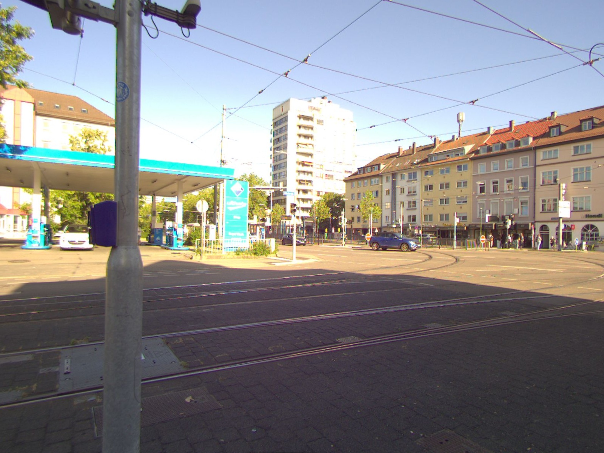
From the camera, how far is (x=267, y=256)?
1894 centimetres

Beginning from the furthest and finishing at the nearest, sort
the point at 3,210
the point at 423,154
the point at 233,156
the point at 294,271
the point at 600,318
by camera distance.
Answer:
the point at 423,154, the point at 3,210, the point at 233,156, the point at 294,271, the point at 600,318

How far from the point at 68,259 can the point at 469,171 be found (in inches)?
2507

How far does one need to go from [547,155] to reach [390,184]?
29928mm

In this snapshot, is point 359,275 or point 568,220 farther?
point 568,220

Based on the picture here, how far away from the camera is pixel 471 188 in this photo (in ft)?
212

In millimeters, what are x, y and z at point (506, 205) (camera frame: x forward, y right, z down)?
(59758, 32027, -3108)

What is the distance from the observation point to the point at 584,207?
51.1m

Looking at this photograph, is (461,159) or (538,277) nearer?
(538,277)

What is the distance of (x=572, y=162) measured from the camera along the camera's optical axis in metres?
52.3

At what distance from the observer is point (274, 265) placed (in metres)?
15.3

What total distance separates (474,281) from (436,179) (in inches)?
2519

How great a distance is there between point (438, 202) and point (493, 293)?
2570 inches

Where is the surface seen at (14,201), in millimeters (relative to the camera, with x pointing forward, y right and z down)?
(39977, -31871, -2647)

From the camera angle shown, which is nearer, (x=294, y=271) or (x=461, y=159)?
(x=294, y=271)

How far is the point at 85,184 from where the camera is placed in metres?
30.2

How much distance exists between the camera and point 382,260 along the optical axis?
18.1m

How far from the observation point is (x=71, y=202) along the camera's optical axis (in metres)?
41.3

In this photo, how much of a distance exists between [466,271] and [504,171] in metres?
54.4

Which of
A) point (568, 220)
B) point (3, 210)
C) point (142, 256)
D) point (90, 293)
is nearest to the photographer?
point (90, 293)

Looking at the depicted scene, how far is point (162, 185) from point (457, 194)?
53.7m

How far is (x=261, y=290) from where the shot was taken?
26.6 ft

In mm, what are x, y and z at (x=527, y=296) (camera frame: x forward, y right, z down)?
(8383, 4956, 1478)
